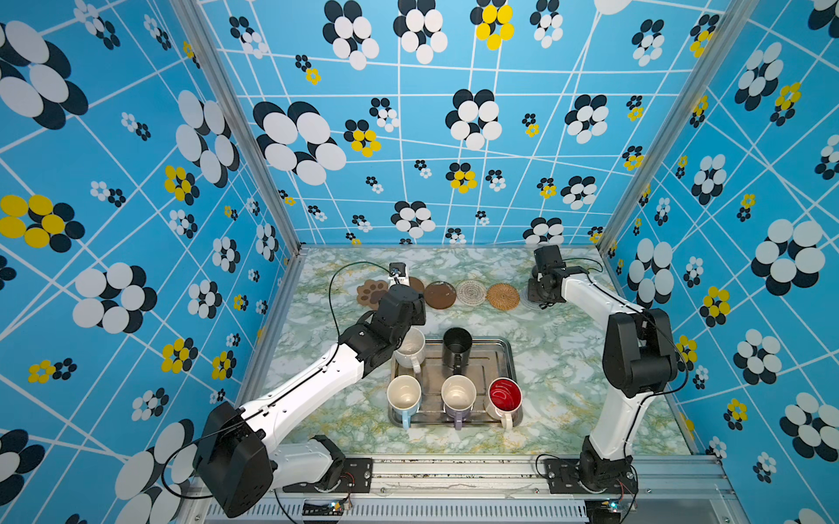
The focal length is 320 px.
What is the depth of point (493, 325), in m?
1.015
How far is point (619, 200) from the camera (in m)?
1.105
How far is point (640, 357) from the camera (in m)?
0.517
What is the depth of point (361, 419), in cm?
83.9
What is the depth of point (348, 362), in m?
0.523
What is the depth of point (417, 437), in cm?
80.9
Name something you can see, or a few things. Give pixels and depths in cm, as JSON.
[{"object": "white ceramic mug", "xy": [413, 347], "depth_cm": 95.0}, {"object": "white mug blue handle", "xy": [404, 393], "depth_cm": 86.1}, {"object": "tan rattan round coaster", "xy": [502, 296], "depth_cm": 108.0}, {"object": "multicolour woven round coaster", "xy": [470, 293], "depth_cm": 108.5}, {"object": "rusty brown round coaster", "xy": [440, 294], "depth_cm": 108.9}, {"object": "black metal mug", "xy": [457, 342], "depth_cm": 91.8}]
